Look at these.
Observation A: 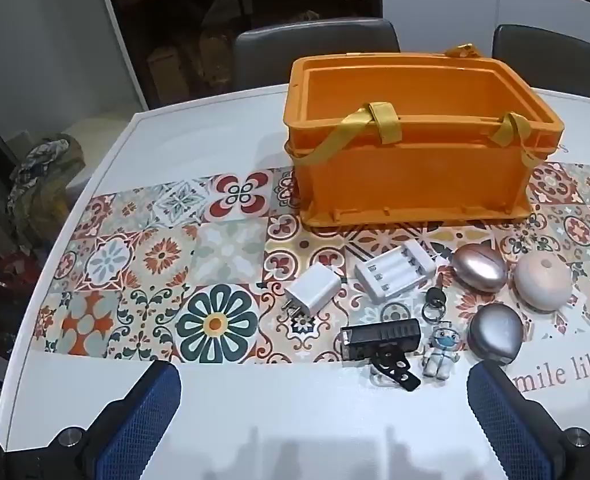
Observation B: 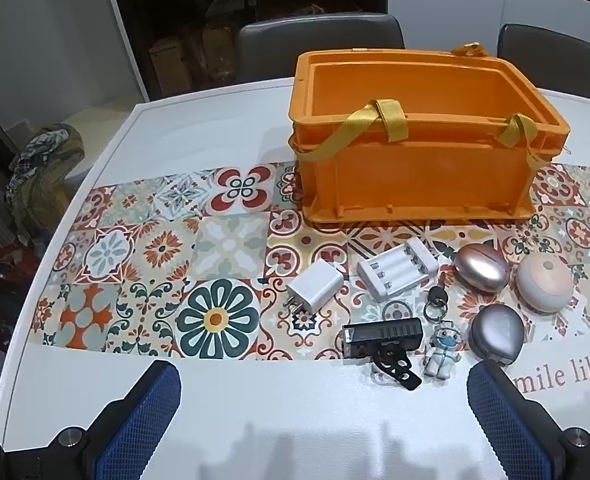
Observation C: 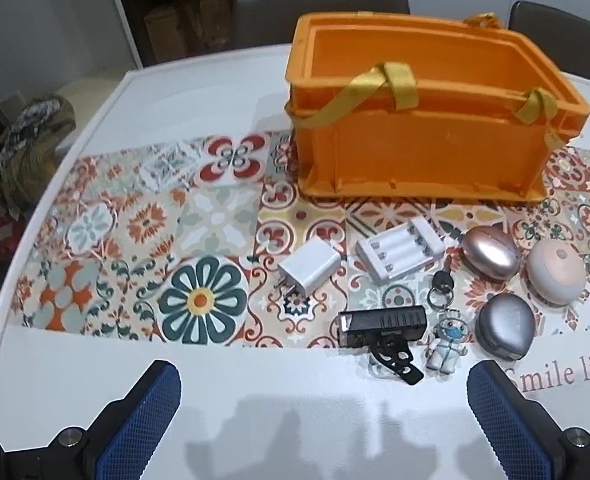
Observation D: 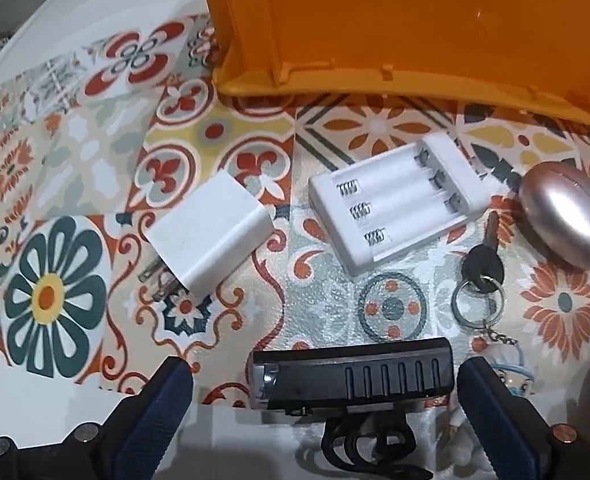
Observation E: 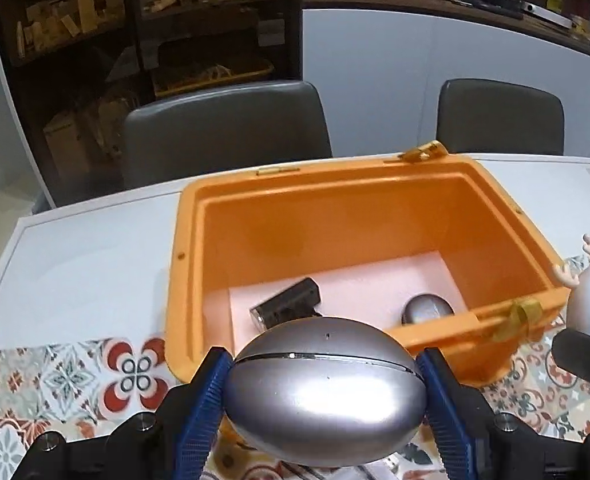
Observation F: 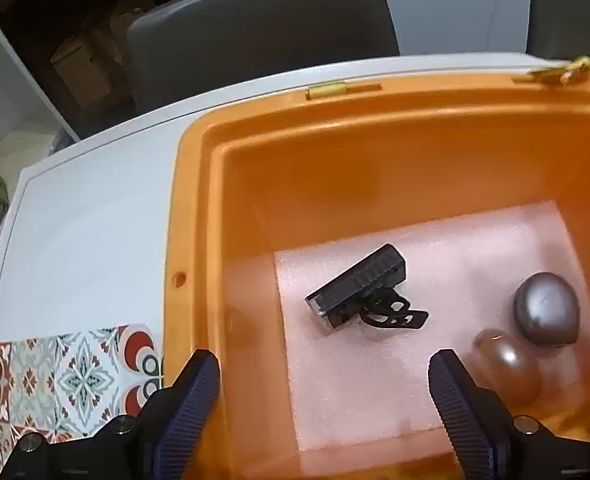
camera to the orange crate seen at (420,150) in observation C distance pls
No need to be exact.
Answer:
Roughly 32 cm
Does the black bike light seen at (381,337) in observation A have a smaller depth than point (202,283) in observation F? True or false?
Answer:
False
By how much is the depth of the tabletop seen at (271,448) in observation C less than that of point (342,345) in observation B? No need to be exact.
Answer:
7 cm
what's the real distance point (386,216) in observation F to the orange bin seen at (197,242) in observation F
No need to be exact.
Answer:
Roughly 16 cm
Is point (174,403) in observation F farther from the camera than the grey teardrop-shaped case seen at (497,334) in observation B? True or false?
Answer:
False
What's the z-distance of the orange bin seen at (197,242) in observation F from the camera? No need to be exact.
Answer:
Roughly 14 cm
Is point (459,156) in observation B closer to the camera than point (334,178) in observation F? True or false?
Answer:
False
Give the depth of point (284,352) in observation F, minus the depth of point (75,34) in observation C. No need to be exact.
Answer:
-95 cm
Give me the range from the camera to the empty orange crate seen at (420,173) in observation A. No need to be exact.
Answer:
Roughly 35 cm
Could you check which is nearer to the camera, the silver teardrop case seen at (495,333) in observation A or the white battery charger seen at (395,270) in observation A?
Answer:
The silver teardrop case
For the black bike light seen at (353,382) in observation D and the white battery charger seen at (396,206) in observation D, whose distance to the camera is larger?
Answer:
The white battery charger
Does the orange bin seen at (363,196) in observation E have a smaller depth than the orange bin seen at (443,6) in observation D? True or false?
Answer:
False
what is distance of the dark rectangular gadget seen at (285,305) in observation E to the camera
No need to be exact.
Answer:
Roughly 34 cm
